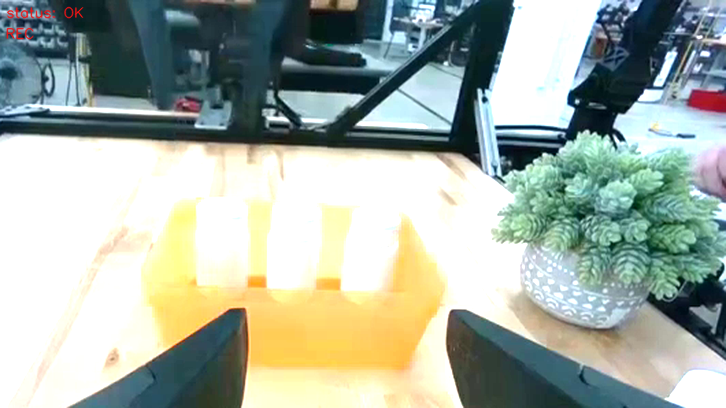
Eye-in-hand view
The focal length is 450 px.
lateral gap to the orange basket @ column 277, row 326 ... left by 3 cm
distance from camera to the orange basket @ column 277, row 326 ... 27 cm
